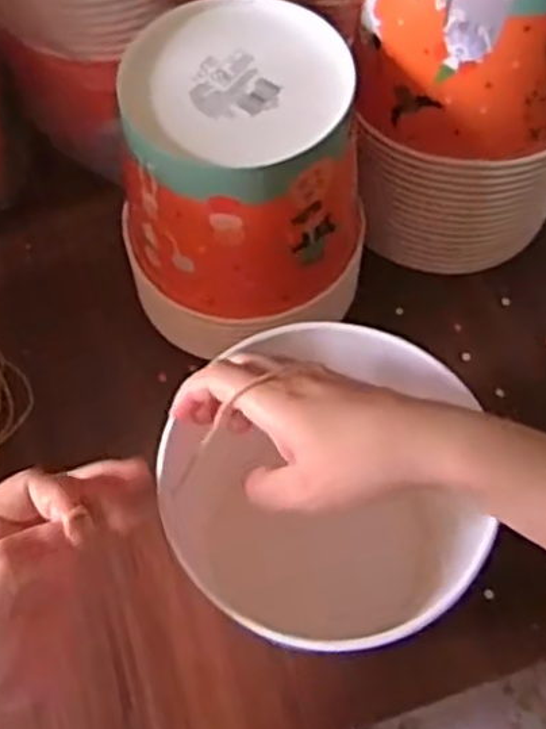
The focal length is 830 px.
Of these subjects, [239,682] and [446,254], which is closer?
[239,682]

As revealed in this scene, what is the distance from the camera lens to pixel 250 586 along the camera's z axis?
52.7 centimetres

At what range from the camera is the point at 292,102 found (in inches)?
18.04

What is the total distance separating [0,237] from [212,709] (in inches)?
14.58

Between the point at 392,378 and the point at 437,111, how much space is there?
17.3 cm

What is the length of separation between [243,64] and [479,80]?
133mm

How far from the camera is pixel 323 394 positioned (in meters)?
0.372

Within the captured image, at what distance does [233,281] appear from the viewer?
502 mm

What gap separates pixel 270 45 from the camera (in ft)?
1.555

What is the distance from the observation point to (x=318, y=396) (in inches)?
14.62

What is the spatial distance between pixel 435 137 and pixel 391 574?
270mm

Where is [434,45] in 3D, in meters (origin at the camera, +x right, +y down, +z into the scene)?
(0.090, -0.178, 0.461)

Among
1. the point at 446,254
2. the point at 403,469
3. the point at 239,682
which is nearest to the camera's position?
the point at 403,469

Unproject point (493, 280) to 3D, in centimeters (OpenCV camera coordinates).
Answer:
(16.3, -6.3, 62.2)

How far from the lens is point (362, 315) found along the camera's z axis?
23.85 inches

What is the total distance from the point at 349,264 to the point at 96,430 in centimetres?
26.5

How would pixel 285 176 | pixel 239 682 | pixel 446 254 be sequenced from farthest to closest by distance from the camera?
1. pixel 446 254
2. pixel 239 682
3. pixel 285 176

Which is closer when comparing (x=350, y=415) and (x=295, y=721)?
(x=350, y=415)

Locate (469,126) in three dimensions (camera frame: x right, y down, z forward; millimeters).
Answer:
(117, -142, 497)

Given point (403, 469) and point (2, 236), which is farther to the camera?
point (2, 236)

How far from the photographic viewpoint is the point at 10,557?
317 millimetres

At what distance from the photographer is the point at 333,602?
526 millimetres

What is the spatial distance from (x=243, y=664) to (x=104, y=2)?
40.7 centimetres
